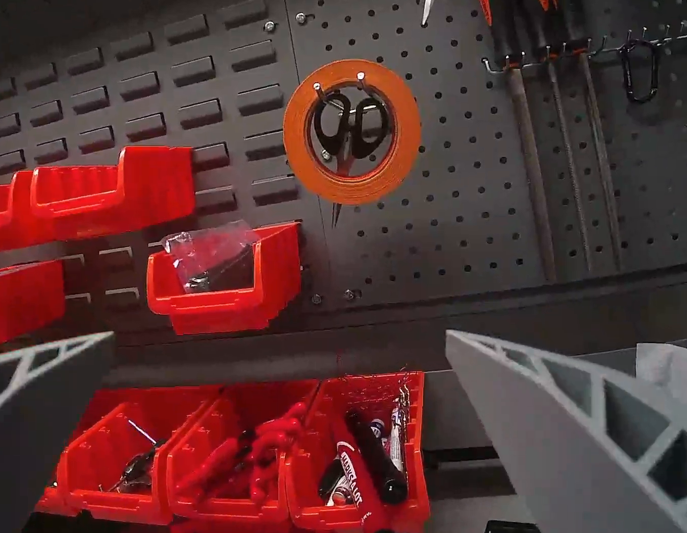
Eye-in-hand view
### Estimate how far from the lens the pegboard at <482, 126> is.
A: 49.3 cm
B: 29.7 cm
A

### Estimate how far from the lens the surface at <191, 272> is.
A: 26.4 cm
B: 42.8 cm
B

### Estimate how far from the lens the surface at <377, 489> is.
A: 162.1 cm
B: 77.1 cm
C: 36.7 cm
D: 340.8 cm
C

